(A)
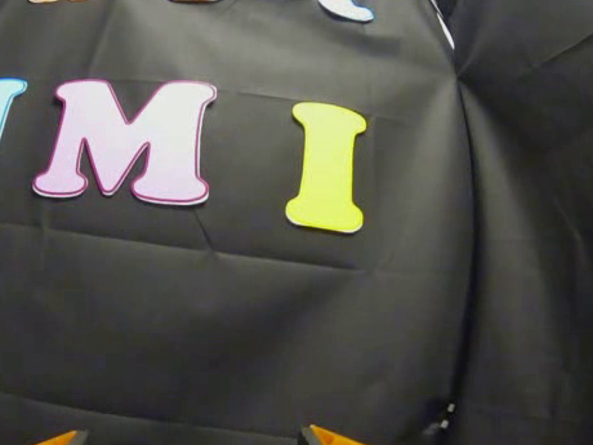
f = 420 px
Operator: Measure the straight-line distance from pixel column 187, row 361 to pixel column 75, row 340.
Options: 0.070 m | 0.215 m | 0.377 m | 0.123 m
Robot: 0.215 m
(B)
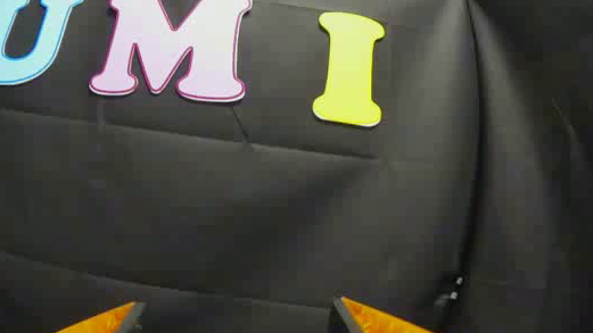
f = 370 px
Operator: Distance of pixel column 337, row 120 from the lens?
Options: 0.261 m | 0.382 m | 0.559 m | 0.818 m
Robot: 0.818 m
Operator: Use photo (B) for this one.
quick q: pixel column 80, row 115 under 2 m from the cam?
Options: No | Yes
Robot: Yes
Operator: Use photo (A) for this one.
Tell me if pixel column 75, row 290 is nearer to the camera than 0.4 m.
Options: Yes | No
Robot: No
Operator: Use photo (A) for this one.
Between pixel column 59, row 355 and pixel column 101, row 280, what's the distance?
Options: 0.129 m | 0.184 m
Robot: 0.184 m
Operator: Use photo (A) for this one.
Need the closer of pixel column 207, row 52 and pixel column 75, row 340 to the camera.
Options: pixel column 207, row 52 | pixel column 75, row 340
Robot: pixel column 75, row 340
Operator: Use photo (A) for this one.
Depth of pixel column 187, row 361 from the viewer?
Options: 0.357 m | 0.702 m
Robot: 0.702 m
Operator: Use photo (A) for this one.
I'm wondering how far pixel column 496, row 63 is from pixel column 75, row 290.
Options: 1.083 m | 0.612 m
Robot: 1.083 m
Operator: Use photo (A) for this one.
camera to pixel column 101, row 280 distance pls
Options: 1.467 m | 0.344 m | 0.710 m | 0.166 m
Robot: 0.710 m
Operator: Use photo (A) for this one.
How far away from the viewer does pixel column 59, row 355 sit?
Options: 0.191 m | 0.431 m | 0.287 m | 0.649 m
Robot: 0.649 m
